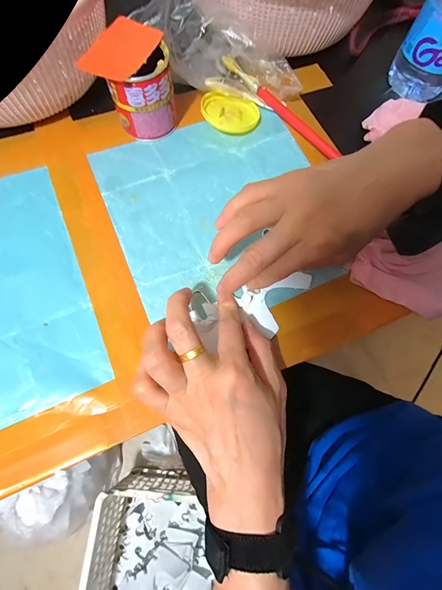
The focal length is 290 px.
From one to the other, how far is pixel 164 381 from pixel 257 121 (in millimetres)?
305

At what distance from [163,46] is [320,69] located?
0.690 ft

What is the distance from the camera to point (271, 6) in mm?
308

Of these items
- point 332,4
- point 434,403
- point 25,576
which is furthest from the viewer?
point 434,403

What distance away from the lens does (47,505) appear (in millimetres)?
667

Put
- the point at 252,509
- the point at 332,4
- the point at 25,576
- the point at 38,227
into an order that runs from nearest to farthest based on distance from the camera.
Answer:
the point at 252,509 → the point at 38,227 → the point at 332,4 → the point at 25,576

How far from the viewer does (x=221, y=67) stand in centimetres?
35.7

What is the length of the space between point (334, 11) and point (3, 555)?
133.3 centimetres

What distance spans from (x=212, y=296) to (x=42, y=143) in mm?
260

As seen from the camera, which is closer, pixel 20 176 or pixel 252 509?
pixel 252 509

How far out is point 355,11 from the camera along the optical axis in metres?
0.34

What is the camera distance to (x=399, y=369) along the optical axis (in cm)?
98.7

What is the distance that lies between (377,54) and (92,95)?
36.9 centimetres

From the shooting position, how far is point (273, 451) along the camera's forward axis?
0.668ft

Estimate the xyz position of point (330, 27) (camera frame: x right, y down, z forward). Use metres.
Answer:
(0.128, -0.313, 0.342)

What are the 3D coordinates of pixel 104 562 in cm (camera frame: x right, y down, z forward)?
(-28.2, 64.5, 70.6)

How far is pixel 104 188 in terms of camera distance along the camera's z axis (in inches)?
12.11

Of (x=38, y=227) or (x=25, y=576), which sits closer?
(x=38, y=227)

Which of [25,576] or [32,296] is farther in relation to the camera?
[25,576]

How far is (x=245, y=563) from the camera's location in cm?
18.6

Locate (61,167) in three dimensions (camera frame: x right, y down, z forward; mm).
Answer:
(-171, -137, 314)

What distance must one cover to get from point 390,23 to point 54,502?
3.578 feet

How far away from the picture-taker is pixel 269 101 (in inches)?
13.28
